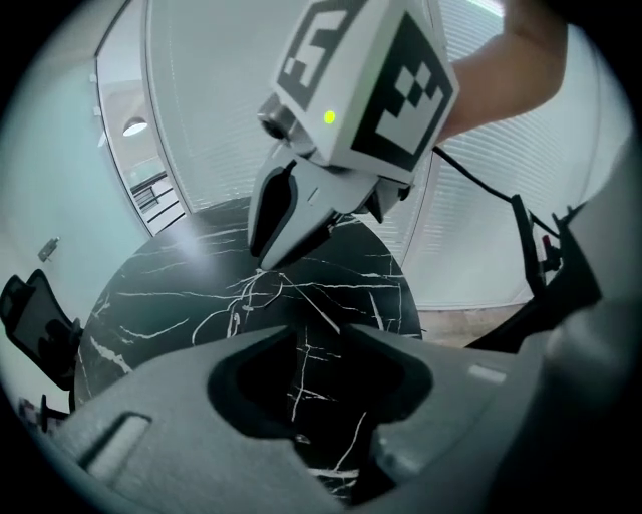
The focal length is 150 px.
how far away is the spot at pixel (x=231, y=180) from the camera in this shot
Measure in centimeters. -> 54.2 centimeters
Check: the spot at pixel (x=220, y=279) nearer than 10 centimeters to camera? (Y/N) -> N
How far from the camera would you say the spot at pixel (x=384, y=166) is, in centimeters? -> 6.3 centimeters
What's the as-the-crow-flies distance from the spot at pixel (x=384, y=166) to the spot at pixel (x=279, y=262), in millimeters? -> 109 millimeters
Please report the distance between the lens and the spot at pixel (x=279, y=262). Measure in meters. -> 0.133 meters
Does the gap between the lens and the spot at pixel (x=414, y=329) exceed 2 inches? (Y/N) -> Y
